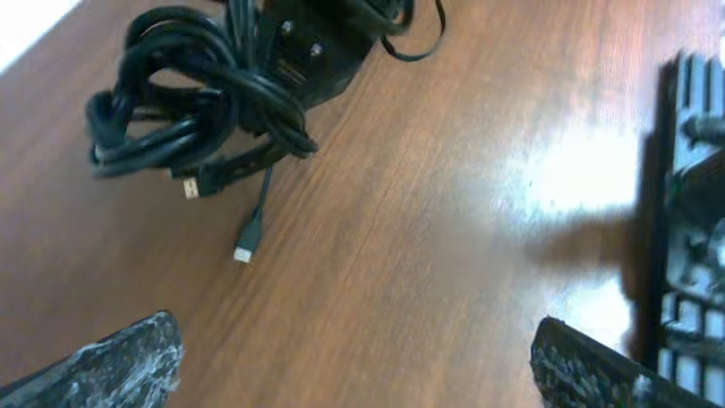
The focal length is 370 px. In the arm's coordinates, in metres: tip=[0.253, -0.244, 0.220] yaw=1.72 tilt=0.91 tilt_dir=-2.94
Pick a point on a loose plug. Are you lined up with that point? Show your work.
Loose plug: pixel (242, 252)
Where the gripper would land if lowered vertically: (379, 368)
Gap right in the picture ≈ -0.125 m
Gap up in the picture ≈ 0.098 m
Picture right, in the arm's axes = (cos(yaw), sin(yaw)) = (cos(1.72), sin(1.72)) = (-0.149, 0.989)
Picture up, in the arm's axes = (-sin(yaw), cos(yaw)) = (-0.989, -0.149)
Move = gap right × picture right + gap up × picture up = -0.125 × (-0.149, 0.989) + 0.098 × (-0.989, -0.149) = (-0.078, -0.138) m
Target = tip + move = (0.253, -0.244) + (-0.078, -0.138) = (0.175, -0.382) m
Distance to move = √((-0.078)² + (-0.138)²) = 0.159 m
Lined up (within 0.02 m)? 0.159 ≥ 0.02, so no
